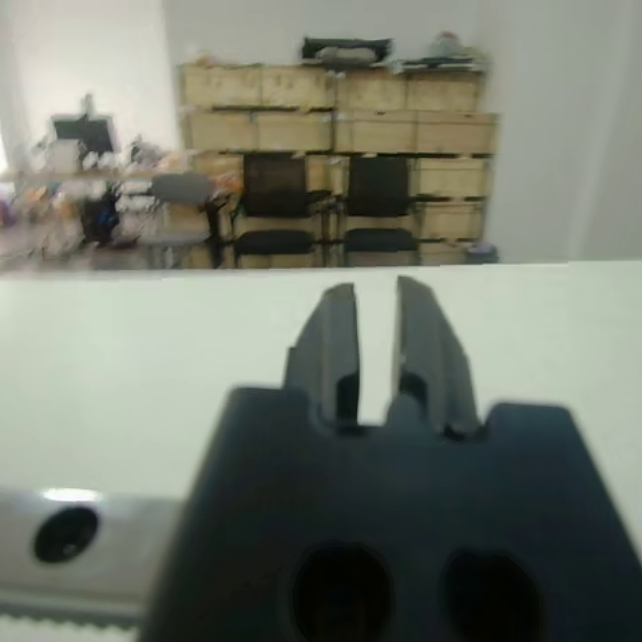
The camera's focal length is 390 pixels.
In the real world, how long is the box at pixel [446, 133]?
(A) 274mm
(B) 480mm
B
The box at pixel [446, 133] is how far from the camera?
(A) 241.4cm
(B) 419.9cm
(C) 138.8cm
A
